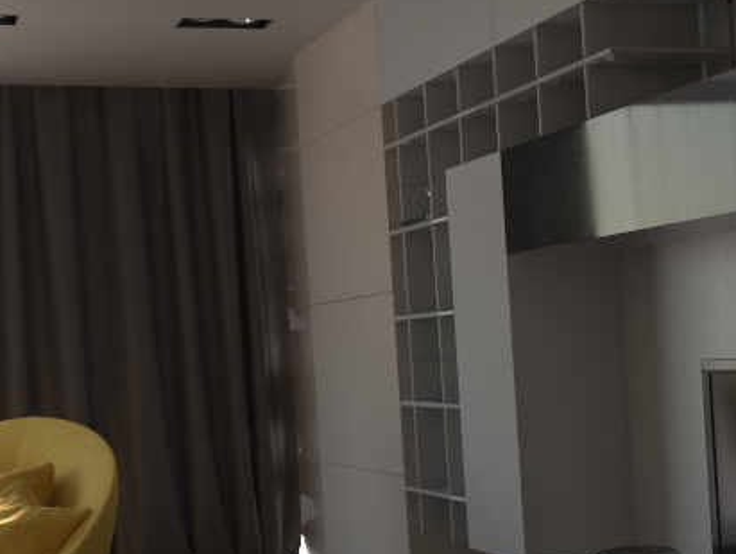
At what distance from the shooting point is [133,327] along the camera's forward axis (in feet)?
25.4

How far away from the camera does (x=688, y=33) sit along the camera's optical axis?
4381 millimetres

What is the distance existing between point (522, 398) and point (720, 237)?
86 cm

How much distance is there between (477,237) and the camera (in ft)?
16.7

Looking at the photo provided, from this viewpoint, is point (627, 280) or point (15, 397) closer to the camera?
point (627, 280)

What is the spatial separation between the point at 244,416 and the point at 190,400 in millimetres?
280

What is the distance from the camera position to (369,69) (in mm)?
6074

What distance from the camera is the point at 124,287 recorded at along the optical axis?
25.4ft

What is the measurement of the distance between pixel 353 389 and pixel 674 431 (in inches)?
81.1

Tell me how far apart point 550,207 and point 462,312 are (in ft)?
2.65

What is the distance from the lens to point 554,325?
4901 mm

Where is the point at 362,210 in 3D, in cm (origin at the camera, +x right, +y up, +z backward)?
(-2, 26, -625)

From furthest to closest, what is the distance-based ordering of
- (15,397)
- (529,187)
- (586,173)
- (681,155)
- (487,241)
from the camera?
(15,397) > (487,241) > (529,187) > (586,173) > (681,155)

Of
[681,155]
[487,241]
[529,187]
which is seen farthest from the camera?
[487,241]

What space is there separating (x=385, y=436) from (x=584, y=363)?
137 cm

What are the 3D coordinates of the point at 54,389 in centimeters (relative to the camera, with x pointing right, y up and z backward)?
(-149, -55, -767)

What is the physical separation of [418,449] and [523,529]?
0.98 meters

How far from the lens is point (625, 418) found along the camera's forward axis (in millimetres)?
4959

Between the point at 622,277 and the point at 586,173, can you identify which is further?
the point at 622,277

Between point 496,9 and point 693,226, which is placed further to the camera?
point 496,9

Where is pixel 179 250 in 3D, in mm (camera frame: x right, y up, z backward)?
(-913, 126, -7837)

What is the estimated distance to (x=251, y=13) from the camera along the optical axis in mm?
6173

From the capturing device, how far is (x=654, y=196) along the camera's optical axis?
3.93 metres
